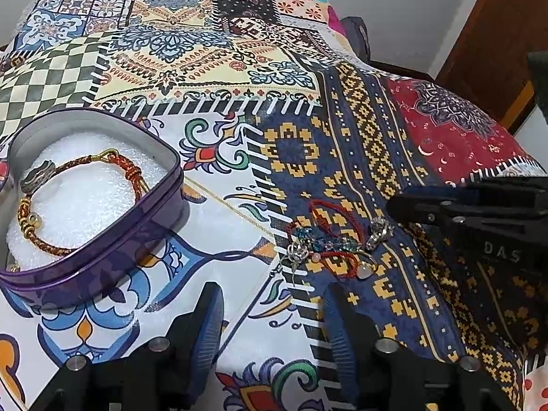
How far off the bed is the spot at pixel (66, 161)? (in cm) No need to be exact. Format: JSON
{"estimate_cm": 3}
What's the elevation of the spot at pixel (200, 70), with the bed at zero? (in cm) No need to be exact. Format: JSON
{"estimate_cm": 3}
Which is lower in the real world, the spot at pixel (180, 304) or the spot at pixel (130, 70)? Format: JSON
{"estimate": "spot at pixel (180, 304)"}
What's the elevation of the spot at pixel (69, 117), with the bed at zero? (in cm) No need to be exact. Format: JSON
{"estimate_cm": 3}
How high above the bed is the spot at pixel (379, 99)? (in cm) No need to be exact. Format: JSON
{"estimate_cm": 2}
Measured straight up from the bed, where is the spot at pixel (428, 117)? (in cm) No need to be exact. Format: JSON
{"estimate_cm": 2}
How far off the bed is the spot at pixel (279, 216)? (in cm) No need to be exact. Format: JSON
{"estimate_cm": 0}
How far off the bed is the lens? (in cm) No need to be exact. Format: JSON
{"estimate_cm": 12}
